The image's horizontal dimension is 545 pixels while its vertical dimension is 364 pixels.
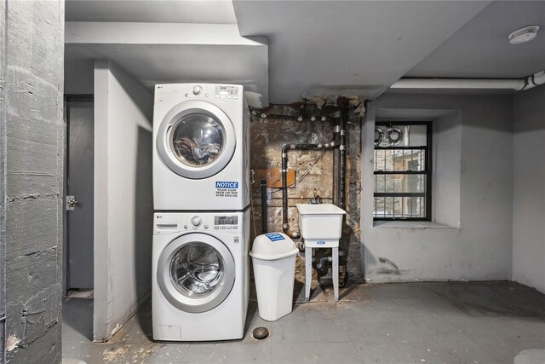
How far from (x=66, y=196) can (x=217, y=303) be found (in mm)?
1919

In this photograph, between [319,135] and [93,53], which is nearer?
[93,53]

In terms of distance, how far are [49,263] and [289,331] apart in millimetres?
1561

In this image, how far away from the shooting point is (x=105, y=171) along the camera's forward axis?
163 cm

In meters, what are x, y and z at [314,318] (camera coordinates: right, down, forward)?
(0.35, 1.12, 1.88)

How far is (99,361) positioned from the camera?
56.3 inches

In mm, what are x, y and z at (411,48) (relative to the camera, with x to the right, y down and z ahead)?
(915, -879, 1499)

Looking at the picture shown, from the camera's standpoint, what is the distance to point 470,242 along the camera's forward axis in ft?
8.48

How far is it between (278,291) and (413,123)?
9.08 feet

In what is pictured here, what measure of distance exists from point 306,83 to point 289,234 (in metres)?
1.57

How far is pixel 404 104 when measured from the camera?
102 inches

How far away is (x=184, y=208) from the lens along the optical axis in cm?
159

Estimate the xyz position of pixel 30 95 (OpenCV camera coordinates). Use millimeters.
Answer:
(-727, -261, 685)

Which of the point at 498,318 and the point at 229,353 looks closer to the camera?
the point at 229,353

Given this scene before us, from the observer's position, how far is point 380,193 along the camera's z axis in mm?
3066

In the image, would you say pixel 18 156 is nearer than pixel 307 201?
Yes

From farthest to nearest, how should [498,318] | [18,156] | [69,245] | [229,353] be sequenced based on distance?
[69,245] > [498,318] > [229,353] > [18,156]

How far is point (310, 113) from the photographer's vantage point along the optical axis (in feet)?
8.45

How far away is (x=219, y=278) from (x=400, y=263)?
2057 mm

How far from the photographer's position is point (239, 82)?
1915mm

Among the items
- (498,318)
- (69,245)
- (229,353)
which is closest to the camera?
(229,353)

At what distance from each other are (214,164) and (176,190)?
0.32m

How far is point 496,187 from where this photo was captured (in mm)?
2611
